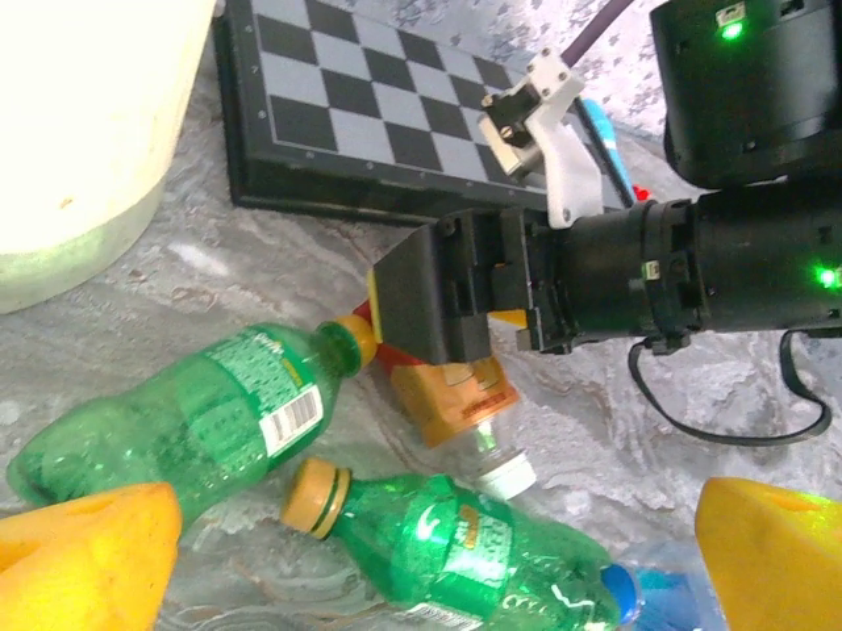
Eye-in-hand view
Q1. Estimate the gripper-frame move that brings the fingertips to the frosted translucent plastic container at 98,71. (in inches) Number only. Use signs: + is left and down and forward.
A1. [3.9, -2.8, 3.9]

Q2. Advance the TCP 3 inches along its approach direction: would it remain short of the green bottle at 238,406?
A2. Yep

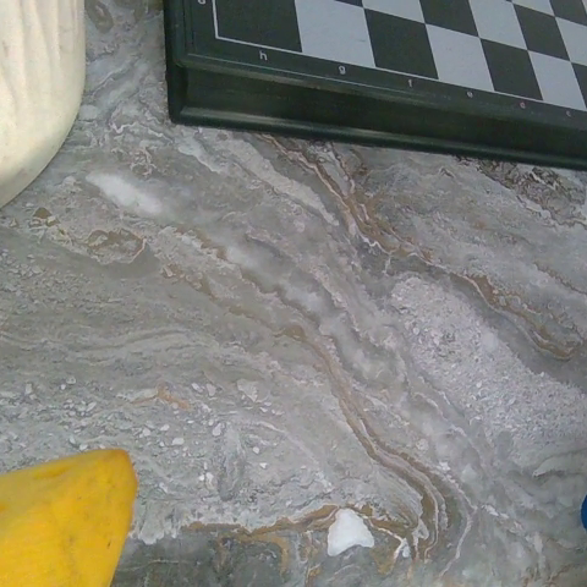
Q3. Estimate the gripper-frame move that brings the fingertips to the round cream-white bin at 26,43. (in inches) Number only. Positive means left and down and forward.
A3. [4.2, -3.1, 3.7]

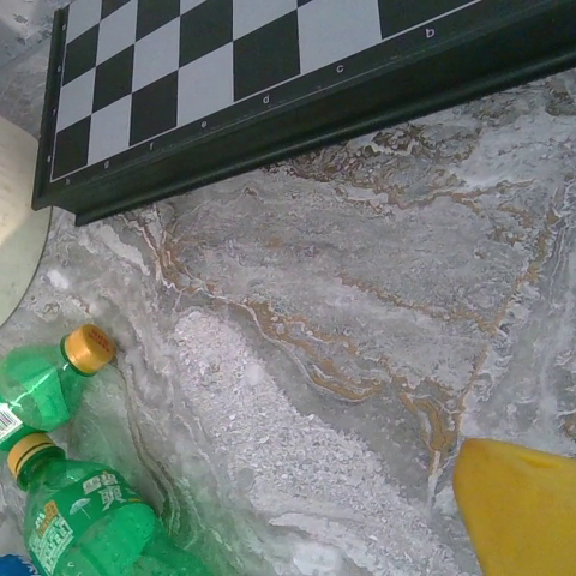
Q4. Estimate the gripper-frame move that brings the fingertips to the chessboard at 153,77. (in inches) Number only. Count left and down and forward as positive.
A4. [1.7, -2.6, 10.1]

